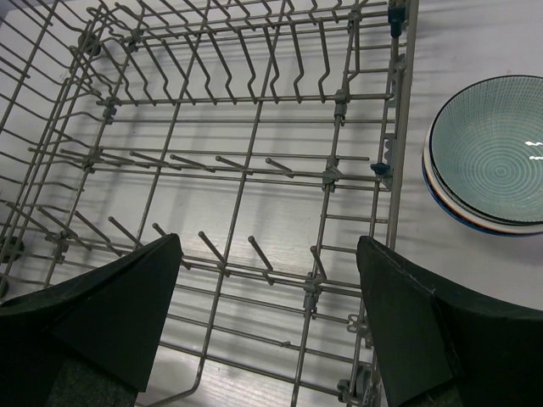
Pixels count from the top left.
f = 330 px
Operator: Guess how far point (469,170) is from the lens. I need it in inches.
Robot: about 11 in
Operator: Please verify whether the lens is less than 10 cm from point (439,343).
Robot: yes
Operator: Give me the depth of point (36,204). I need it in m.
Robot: about 0.43 m
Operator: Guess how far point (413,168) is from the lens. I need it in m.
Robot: about 0.32 m
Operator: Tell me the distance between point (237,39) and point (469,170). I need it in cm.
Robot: about 33 cm
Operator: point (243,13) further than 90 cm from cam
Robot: no
